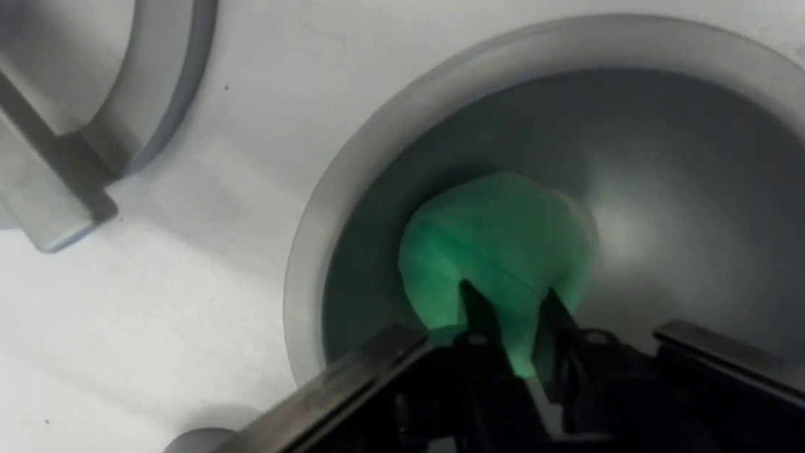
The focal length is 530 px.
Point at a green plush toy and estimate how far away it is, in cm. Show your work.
Pixel: (502, 233)
Edge pixels: (405, 225), (579, 301)
Span in pixels = sqrt((579 - 405)**2 + (301 - 225)**2) = 190 px
Physical span ~ 5.5 cm
Depth = focal length * physical span / span in pixels = 530 * 5.5 / 190 = 15.3 cm
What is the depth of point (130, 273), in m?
0.153
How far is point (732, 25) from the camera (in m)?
0.124
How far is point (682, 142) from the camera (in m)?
0.139
